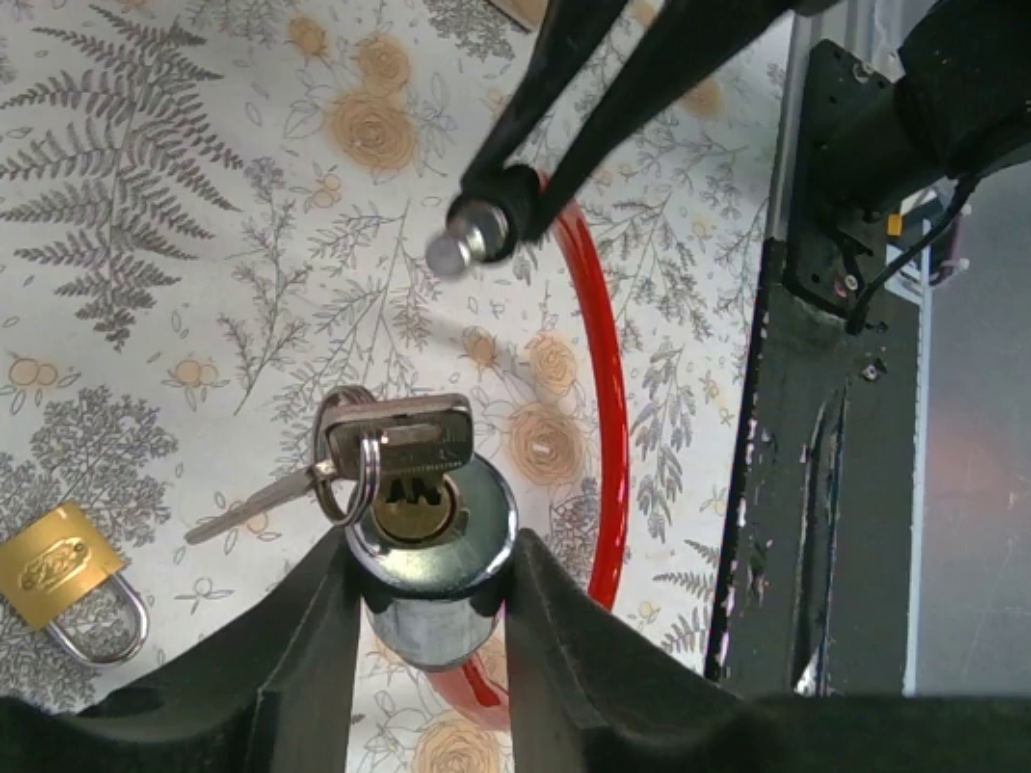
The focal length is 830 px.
Query: Depth of the brass padlock at x=54, y=561 from the viewer?
Result: ~28.7 cm
Query: real length of the brass padlock at x=54, y=561?
Result: ~5.8 cm
